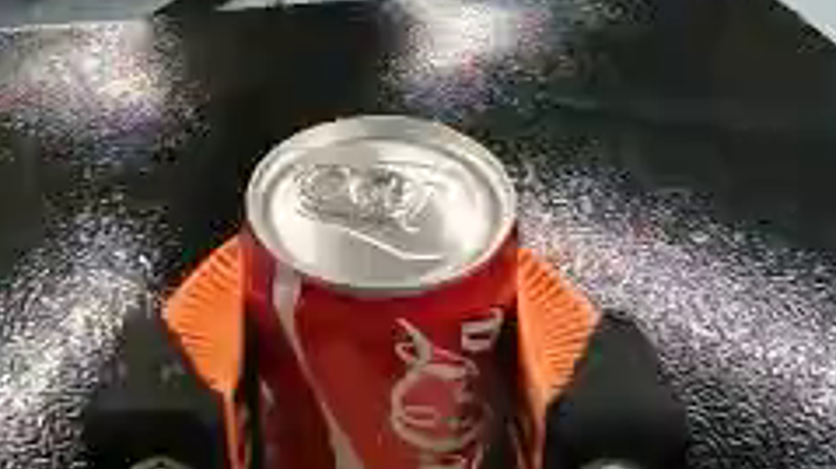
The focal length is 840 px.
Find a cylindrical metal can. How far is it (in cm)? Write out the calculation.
Pixel: (386, 239)
Endpoints: (253, 348), (498, 348)
Span in the image = 498 - 253 = 245 px
Real span: about 4.8 cm
Distance from the camera = focal length * real span / span in the image = 840 * 4.8 / 245 = 16.5 cm
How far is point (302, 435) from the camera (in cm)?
17.0
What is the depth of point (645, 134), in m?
0.367
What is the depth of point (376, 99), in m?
0.383
